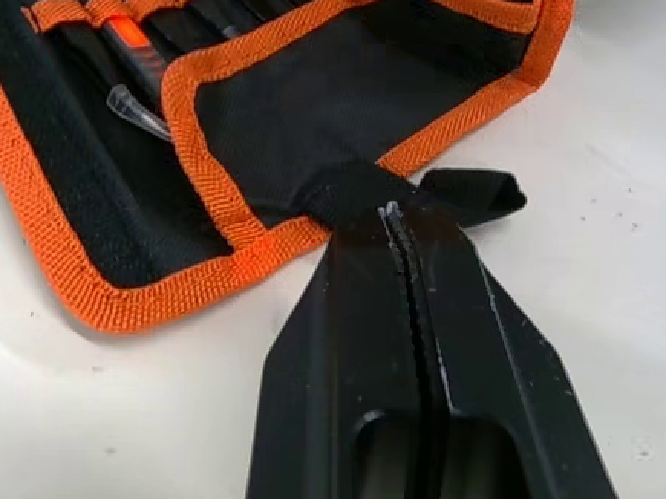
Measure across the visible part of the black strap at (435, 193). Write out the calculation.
Actual span: about 5.6 cm
Edges: (300, 195), (522, 193)
Span in the image = sqrt((522 - 300)^2 + (195 - 193)^2) = 222 px
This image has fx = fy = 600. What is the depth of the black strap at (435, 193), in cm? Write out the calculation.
Depth = focal length * actual span / span in the image = 600 * 5.6 / 222 = 15.1 cm
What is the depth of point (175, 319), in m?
0.135
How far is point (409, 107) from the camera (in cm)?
17.1
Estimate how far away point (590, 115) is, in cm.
18.2
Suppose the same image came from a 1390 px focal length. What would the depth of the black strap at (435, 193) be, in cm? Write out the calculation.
Depth = focal length * actual span / span in the image = 1390 * 5.6 / 222 = 35.1 cm
